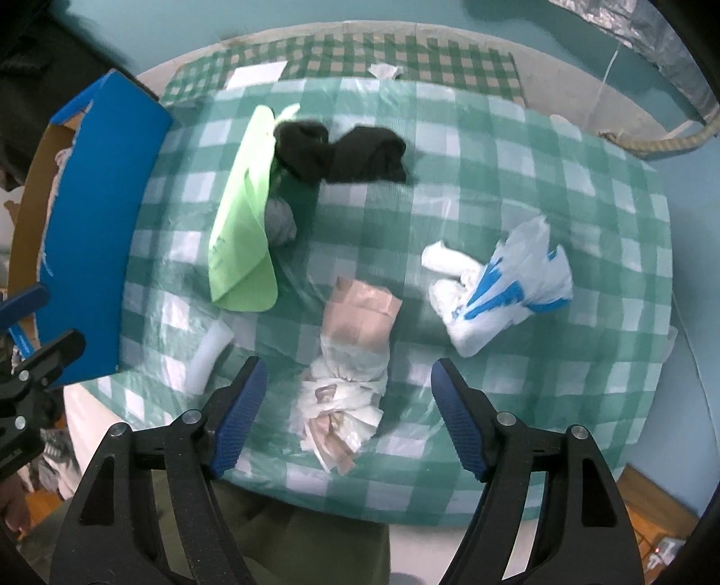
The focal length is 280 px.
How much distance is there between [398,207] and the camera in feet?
0.63

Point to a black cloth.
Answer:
[351,153]

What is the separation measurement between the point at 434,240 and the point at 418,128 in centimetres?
9.7

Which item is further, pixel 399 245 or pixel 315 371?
pixel 399 245

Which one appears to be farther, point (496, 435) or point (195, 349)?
point (195, 349)

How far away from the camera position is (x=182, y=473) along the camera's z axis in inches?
1.99

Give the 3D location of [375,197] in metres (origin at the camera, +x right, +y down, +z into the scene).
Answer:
(0.020, -0.069, 0.196)

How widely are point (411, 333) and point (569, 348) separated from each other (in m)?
0.14

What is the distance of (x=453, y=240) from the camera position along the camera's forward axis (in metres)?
0.19

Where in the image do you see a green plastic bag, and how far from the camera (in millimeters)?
(243, 225), 171 millimeters

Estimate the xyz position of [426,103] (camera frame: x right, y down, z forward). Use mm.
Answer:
(67, -161, 192)

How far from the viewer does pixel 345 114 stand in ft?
0.66

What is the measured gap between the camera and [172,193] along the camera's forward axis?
0.732ft

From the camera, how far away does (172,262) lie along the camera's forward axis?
21.9 centimetres

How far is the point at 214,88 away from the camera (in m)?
0.63

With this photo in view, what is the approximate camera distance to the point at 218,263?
0.626 feet

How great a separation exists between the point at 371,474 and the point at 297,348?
0.12 m

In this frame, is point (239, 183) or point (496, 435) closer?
point (496, 435)

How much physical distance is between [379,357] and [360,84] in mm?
229

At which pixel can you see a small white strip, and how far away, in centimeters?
(209, 356), 19.9 centimeters
